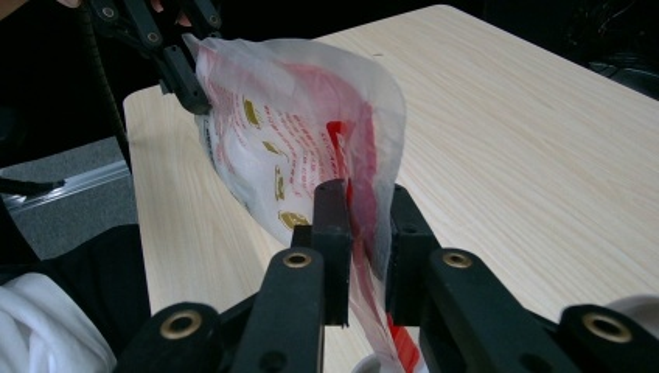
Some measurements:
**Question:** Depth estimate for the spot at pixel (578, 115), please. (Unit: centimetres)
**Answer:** around 39.7cm

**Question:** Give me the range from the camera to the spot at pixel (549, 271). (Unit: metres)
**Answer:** around 0.274m

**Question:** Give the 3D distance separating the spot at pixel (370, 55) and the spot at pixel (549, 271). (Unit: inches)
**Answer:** around 15.3in

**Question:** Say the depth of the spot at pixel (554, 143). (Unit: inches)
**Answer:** around 14.5in

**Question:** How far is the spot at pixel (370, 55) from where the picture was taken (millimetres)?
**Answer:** around 525mm

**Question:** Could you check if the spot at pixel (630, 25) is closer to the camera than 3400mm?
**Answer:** yes

